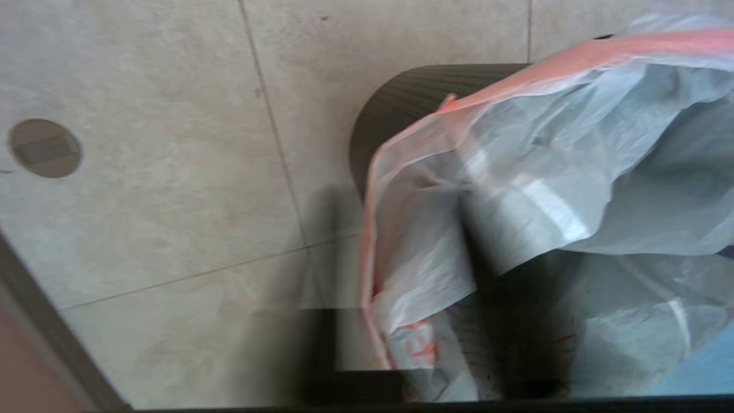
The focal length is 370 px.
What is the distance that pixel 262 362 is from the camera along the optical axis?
1.760ft

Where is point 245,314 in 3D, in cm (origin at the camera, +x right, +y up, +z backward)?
(-16.4, -13.7, -49.8)

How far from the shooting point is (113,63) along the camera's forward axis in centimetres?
35.2

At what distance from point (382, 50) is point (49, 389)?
0.525 m

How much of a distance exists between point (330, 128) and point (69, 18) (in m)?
0.255

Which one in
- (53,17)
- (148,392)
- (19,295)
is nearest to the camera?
(53,17)

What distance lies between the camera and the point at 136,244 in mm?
428

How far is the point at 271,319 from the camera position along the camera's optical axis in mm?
510

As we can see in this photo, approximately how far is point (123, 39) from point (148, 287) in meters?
0.280

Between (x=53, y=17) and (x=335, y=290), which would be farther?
(x=335, y=290)

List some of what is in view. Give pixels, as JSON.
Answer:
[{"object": "bagged bin", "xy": [401, 109]}]

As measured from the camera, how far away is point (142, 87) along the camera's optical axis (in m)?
0.365

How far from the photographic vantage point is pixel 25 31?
0.330 meters

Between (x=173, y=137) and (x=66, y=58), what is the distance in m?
0.110

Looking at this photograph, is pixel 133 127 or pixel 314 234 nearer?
pixel 133 127

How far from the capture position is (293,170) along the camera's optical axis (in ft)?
1.417

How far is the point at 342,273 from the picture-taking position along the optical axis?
0.505 metres

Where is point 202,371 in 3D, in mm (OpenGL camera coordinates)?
(-233, -224, -521)
